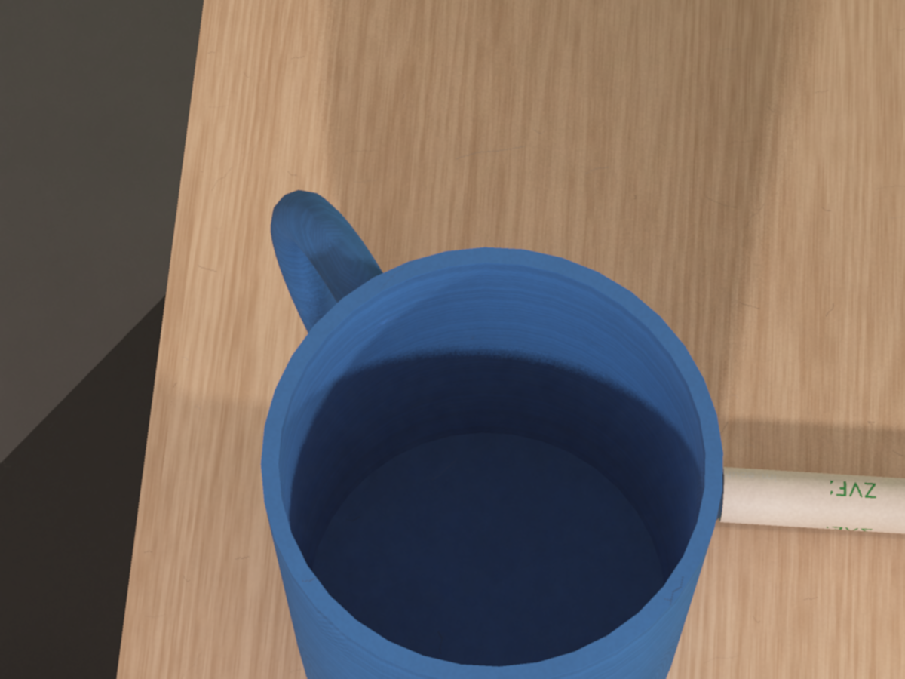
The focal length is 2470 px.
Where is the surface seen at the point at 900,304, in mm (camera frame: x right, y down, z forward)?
(96, -7, 529)

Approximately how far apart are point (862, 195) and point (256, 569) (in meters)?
0.155

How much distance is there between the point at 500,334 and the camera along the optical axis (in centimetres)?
46.3

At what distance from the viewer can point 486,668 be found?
40.6 centimetres

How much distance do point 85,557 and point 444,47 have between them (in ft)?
0.923

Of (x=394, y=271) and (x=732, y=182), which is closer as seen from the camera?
(x=394, y=271)

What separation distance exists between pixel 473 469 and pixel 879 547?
8.5cm

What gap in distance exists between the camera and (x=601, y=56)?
55.1 cm

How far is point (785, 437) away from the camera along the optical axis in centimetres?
51.7

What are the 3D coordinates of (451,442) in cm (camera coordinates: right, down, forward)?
(0.0, 2.1, 51.3)

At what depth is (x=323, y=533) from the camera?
0.504 metres

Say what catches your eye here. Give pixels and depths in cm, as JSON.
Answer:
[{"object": "mug", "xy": [482, 465], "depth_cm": 51.1}]

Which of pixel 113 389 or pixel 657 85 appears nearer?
pixel 657 85

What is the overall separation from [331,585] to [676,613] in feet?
0.323

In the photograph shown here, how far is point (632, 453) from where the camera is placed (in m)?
0.484

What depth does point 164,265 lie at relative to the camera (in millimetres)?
811

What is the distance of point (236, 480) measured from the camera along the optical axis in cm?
51.4

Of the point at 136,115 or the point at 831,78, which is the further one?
the point at 136,115
